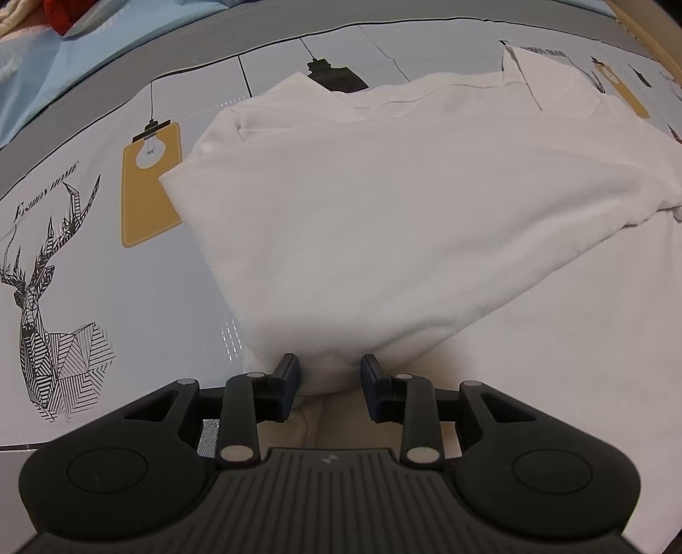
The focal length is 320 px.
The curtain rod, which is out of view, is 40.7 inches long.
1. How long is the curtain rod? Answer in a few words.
40.7 inches
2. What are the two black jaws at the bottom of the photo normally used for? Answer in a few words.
Gripping and picking things up
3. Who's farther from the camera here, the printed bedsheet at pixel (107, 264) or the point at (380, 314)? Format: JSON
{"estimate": "printed bedsheet at pixel (107, 264)"}
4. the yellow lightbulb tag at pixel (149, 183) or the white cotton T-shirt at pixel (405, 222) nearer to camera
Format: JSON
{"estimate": "white cotton T-shirt"}
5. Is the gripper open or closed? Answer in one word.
Open
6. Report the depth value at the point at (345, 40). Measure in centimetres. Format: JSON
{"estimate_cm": 25.8}
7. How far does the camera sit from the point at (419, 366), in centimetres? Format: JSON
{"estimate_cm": 16.0}
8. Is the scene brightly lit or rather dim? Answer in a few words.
Rather dim
